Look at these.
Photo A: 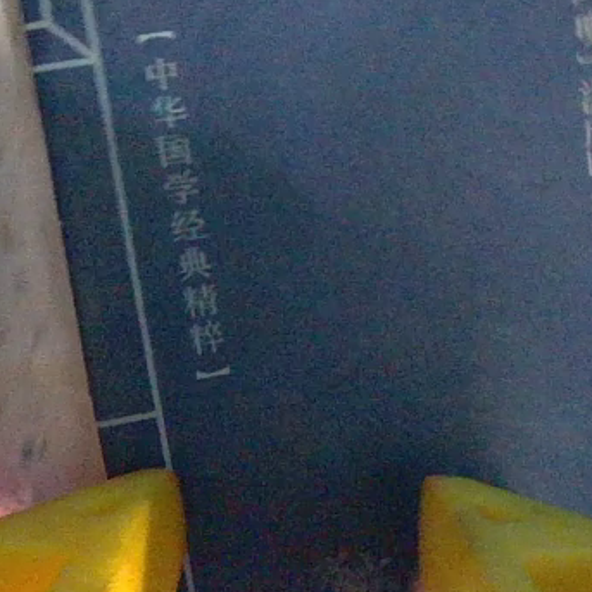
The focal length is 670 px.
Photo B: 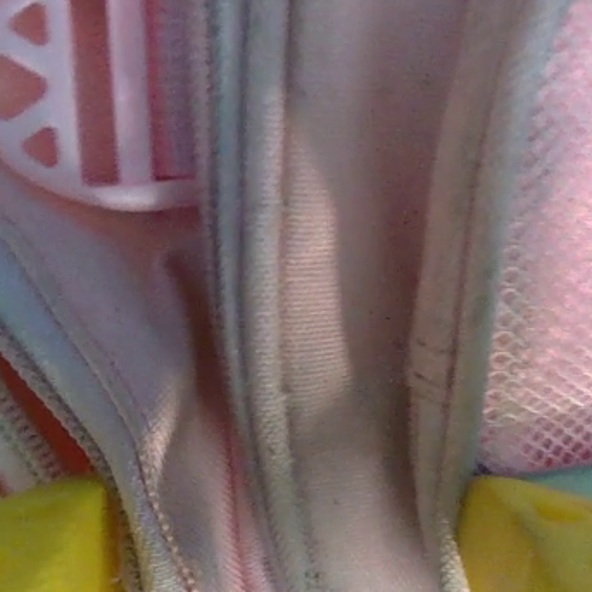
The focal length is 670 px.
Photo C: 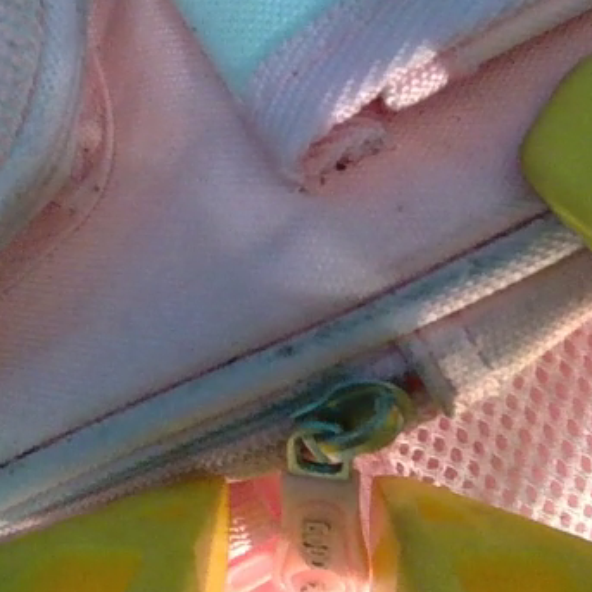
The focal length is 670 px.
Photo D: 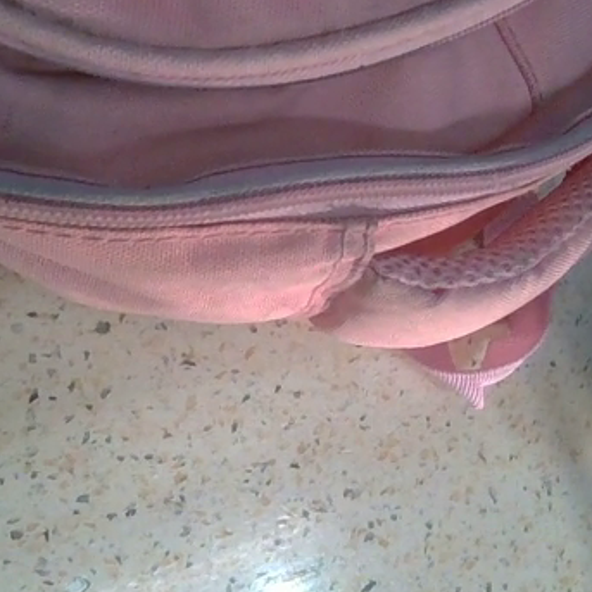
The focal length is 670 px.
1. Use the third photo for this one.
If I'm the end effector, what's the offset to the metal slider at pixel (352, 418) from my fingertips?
0.7 cm to the right; 2.0 cm up; 0.4 cm back
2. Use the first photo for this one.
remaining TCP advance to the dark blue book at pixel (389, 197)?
2.0 cm
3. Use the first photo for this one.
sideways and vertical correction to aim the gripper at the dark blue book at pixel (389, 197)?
1.3 cm to the right; 3.9 cm up
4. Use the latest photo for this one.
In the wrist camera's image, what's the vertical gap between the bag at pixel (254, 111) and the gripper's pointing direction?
3.9 cm up
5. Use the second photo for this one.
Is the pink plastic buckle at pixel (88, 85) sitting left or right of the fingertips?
Left
